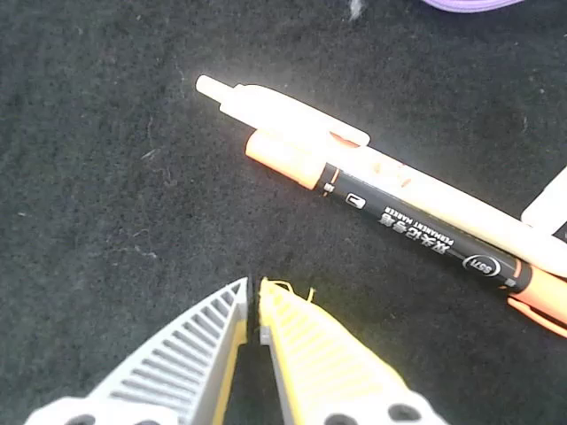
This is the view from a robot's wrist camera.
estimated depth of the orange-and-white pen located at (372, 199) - 139 mm
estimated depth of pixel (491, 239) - 138 mm
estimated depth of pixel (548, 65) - 152 mm
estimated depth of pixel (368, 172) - 138 mm
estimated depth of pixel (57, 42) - 151 mm
